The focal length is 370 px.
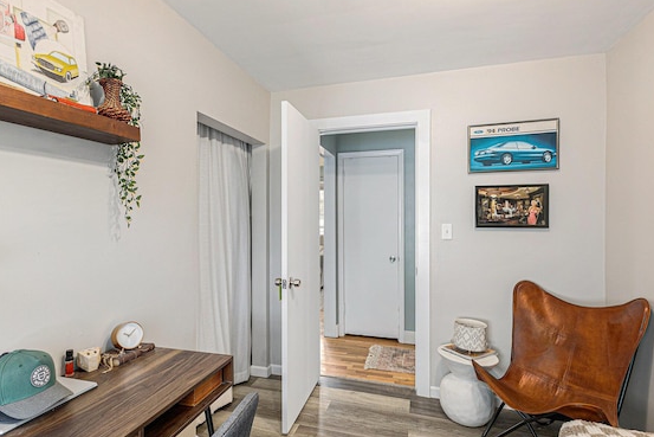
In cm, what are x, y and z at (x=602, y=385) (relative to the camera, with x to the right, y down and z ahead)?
(148, 90, 209)

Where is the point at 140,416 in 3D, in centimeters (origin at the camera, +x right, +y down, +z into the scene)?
(-53, 56, 102)

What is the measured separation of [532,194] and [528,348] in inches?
39.4

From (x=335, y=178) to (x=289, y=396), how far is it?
2540mm

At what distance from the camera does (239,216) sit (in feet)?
9.57

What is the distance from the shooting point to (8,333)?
1.13 m

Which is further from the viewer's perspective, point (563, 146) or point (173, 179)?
point (563, 146)

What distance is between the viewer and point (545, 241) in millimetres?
2593

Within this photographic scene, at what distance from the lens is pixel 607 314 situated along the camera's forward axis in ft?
7.20

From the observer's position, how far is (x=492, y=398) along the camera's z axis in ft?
8.04

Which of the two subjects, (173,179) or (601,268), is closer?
(173,179)

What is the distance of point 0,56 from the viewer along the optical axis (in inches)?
42.4

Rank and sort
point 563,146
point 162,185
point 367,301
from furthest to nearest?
1. point 367,301
2. point 563,146
3. point 162,185

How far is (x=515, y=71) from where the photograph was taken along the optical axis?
2643 millimetres

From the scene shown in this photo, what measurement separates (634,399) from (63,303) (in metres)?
2.94

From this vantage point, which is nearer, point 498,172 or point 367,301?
point 498,172

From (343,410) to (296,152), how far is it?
5.90ft

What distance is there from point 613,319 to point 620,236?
51 cm

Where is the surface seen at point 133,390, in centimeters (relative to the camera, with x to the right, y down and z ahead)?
(-64, 56, 118)

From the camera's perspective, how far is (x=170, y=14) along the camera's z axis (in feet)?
6.16

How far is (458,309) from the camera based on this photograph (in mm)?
2735

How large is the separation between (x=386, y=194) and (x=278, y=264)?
163cm

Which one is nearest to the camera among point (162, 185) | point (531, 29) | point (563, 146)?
point (162, 185)
